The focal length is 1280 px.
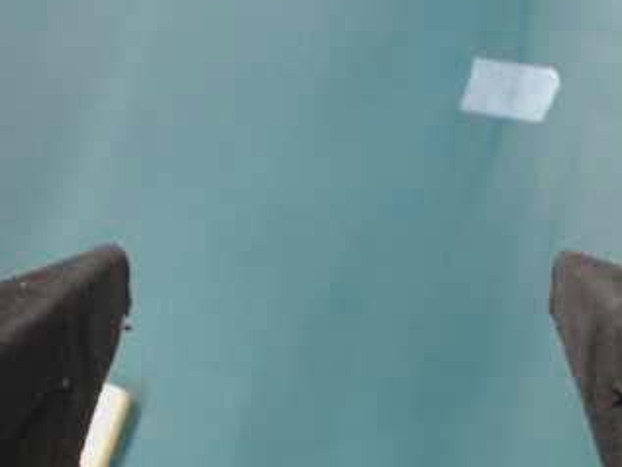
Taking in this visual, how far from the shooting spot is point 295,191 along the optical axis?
36.5 centimetres

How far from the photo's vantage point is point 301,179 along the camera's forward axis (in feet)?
1.202

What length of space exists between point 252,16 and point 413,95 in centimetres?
5.3

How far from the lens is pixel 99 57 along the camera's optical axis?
1.225 ft

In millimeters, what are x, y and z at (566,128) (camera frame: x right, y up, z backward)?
(76, 31, -377)

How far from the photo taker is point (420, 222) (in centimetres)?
36.5

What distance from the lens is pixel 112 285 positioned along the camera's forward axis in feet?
0.491

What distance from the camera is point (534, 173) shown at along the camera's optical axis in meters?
0.372

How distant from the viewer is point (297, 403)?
13.67 inches

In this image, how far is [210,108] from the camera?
37.1 cm

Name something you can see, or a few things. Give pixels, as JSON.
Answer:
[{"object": "rod", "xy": [101, 434]}]

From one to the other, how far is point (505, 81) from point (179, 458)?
5.75 inches

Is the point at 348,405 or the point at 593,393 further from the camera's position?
the point at 348,405

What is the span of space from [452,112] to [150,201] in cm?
9.2

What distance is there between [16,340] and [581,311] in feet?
0.204

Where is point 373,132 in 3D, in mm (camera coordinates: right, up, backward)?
(18, 30, -372)

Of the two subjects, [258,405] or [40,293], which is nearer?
[40,293]

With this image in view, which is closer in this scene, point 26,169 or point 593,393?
point 593,393
